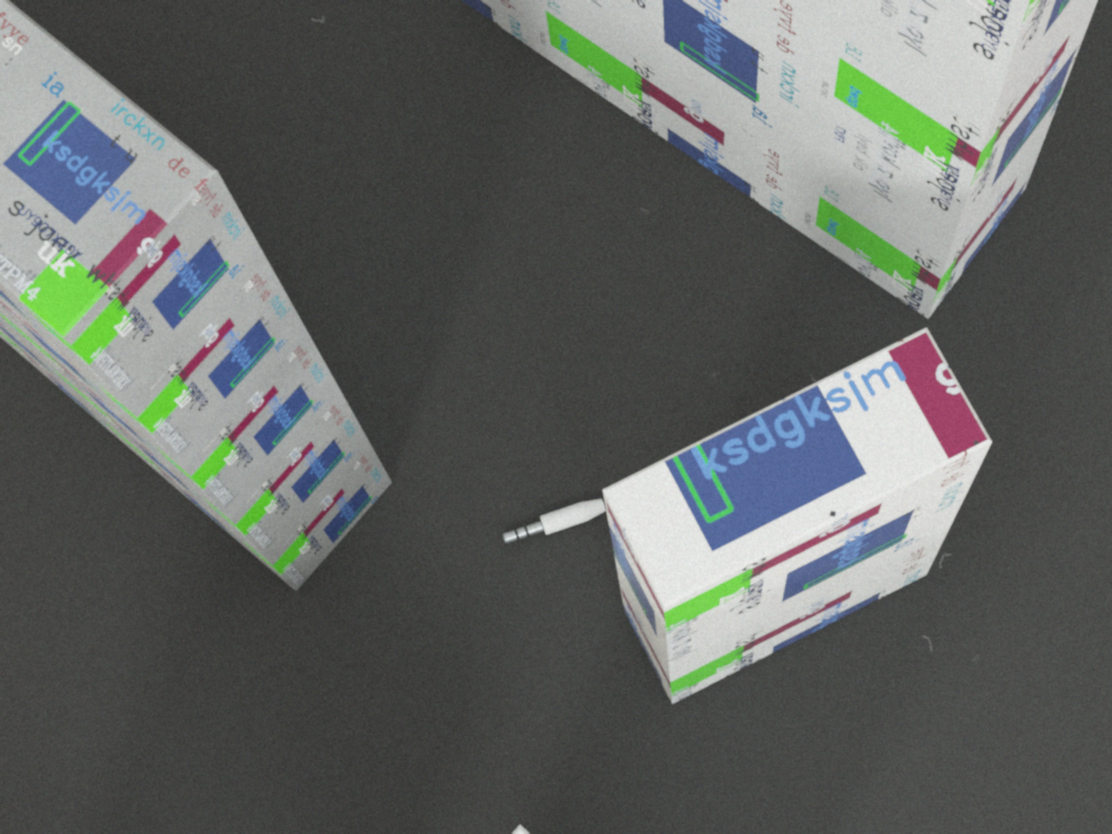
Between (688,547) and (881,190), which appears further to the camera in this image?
(881,190)

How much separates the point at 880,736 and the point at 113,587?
0.26 metres

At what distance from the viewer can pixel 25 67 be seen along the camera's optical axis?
515 millimetres

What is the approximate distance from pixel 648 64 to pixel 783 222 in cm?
8.2

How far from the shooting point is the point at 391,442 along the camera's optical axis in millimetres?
798

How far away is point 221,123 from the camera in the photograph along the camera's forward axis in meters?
0.83

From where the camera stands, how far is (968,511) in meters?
0.78

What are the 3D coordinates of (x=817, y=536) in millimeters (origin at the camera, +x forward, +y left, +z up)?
(606, -68, -31)

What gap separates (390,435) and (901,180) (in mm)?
202

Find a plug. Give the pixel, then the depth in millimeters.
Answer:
(559, 520), 781 millimeters

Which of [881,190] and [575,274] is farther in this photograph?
[575,274]

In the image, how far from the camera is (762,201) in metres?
0.81

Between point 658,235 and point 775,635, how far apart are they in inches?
6.10

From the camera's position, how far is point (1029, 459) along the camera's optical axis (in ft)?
2.57

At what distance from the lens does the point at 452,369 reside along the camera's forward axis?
803 mm

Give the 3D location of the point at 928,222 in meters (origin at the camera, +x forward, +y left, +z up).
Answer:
(0.719, -0.114, 0.060)

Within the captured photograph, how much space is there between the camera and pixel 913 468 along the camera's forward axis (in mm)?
599

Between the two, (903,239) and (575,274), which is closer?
(903,239)
